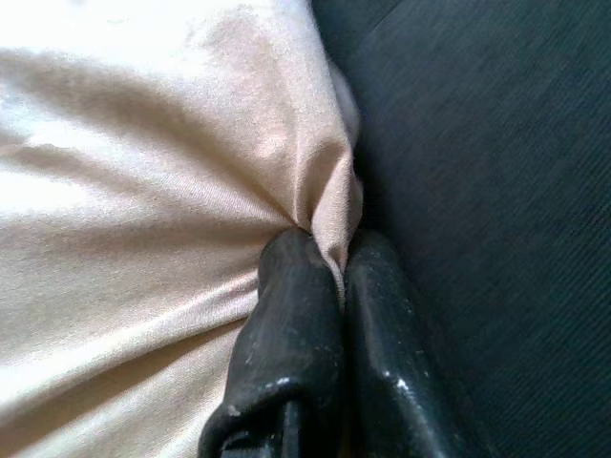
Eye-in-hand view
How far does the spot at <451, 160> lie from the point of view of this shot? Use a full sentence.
The spot at <451, 160> lies at roughly 12.1 cm from the camera.

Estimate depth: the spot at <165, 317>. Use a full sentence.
The depth of the spot at <165, 317> is 9.1 cm.

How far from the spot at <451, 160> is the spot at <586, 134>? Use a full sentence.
A string stretched from the spot at <586, 134> to the spot at <451, 160> would measure 3.6 cm.

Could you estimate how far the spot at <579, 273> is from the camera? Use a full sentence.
The spot at <579, 273> lies at roughly 9.1 cm from the camera.

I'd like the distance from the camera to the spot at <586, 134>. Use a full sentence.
In camera coordinates, the spot at <586, 134> has a depth of 9.2 cm.

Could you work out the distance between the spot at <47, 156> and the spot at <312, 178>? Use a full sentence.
The straight-line distance between the spot at <47, 156> and the spot at <312, 178> is 6.3 cm.

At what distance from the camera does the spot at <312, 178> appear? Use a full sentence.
The distance from the camera to the spot at <312, 178> is 8.0 cm.

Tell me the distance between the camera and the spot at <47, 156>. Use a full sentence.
The distance between the camera and the spot at <47, 156> comes out to 9.0 cm.

